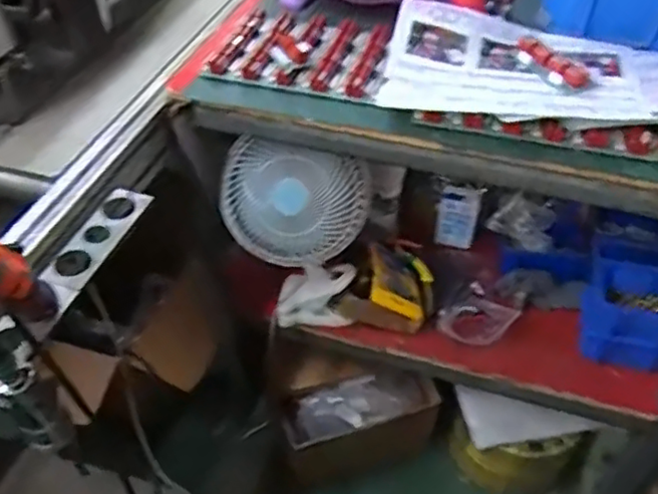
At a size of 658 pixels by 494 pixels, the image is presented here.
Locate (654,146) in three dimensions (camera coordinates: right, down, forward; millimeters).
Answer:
(357, -111, 706)

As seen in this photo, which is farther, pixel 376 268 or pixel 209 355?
pixel 209 355

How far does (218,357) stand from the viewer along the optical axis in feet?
3.874

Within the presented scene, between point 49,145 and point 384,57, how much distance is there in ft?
1.417

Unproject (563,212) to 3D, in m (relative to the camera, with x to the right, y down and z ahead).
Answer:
(0.438, -0.065, 1.203)

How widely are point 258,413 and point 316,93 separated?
66.6 cm

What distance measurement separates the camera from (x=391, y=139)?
2.488 feet

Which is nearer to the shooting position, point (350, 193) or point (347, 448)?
point (350, 193)

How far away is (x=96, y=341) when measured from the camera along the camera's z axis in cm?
118.4

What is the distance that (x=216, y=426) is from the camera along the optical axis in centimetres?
129.5

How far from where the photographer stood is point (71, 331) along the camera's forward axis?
1155mm

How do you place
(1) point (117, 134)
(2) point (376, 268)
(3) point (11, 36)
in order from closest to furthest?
(1) point (117, 134) → (3) point (11, 36) → (2) point (376, 268)

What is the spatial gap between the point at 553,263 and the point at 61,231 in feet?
2.581

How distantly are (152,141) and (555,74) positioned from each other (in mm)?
504

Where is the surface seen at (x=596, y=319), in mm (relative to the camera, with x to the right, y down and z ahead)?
(402, 109, 968)

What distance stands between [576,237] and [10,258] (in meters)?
1.010

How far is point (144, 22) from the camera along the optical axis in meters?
1.008

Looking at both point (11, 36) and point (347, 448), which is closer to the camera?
point (11, 36)

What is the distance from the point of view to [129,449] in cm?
112.7

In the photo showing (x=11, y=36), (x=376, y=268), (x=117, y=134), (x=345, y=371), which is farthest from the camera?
(x=345, y=371)

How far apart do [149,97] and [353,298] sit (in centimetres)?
42.2

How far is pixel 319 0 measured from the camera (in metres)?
0.951

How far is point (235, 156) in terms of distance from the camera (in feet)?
3.013
